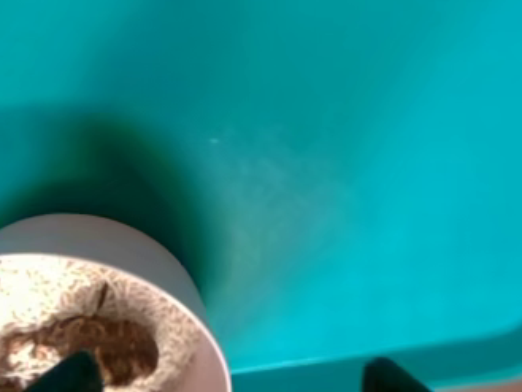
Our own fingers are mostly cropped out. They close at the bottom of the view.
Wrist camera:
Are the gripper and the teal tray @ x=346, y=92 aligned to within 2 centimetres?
nope
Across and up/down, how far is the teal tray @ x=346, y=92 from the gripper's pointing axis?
4.0 centimetres to the right, 2.6 centimetres up
